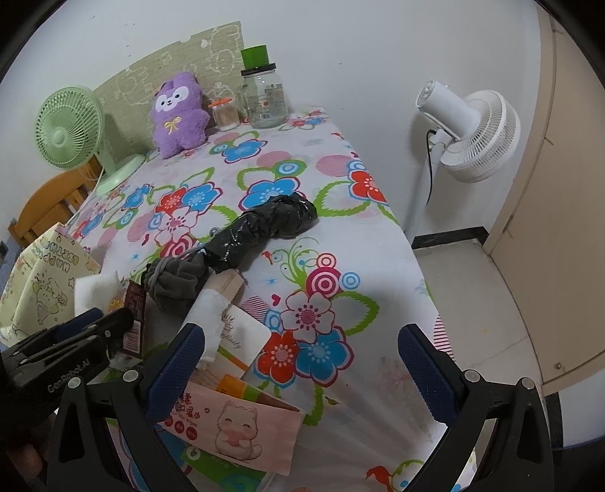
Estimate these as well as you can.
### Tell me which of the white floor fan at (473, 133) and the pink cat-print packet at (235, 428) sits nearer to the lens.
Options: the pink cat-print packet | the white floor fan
the pink cat-print packet

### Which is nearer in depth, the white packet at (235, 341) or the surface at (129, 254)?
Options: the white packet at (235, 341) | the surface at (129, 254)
the white packet at (235, 341)

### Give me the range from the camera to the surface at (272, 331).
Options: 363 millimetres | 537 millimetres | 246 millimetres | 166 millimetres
166 millimetres

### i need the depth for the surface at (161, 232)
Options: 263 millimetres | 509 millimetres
263 millimetres

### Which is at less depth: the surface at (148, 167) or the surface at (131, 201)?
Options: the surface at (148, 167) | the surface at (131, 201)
the surface at (131, 201)

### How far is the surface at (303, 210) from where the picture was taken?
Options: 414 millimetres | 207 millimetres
207 millimetres

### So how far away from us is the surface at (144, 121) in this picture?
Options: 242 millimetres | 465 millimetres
465 millimetres

